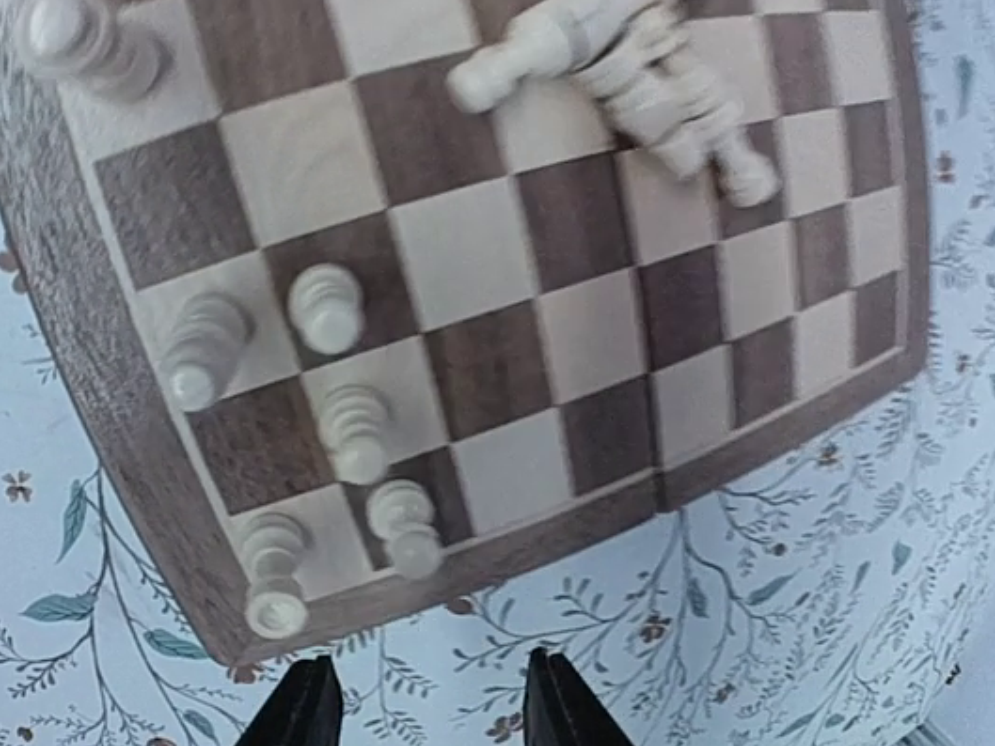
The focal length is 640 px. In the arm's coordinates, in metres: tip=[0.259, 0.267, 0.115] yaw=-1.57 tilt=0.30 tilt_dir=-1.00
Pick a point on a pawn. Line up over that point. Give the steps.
Pawn: pixel (399, 506)
Where the gripper would land: (355, 490)
Error right in the picture ≈ 0.010 m
Error up in the picture ≈ -0.002 m
Picture right, in the arm's axes = (cos(yaw), sin(yaw)) = (cos(-1.57), sin(-1.57)) = (0.001, -1.000)
Picture up, in the arm's axes = (-sin(yaw), cos(yaw)) = (1.000, 0.001)
Move = error right × picture right + error up × picture up = 0.010 × (0.001, -1.000) + (-0.002) × (1.000, 0.001) = (-0.002, -0.010) m
Goal = tip + move = (0.259, 0.267) + (-0.002, -0.010) = (0.257, 0.257) m
Length of the move = √((-0.002)² + (-0.010)²) = 0.010 m
Lined up before moving (within 0.02 m)? 0.010 < 0.02, so yes
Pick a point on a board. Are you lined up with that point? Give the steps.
Board: pixel (599, 341)
Where the gripper would land: (355, 490)
Error right in the picture ≈ 0.065 m
Error up in the picture ≈ 0.034 m
Picture right, in the arm's axes = (cos(yaw), sin(yaw)) = (cos(-1.57), sin(-1.57)) = (0.001, -1.000)
Picture up, in the arm's axes = (-sin(yaw), cos(yaw)) = (1.000, 0.001)
Move = error right × picture right + error up × picture up = 0.065 × (0.001, -1.000) + 0.034 × (1.000, 0.001) = (0.034, -0.065) m
Goal = tip + move = (0.259, 0.267) + (0.034, -0.065) = (0.293, 0.202) m
Length of the move = √(0.034² + (-0.065)²) = 0.073 m
Lined up (within 0.02 m)? 0.073 ≥ 0.02, so no
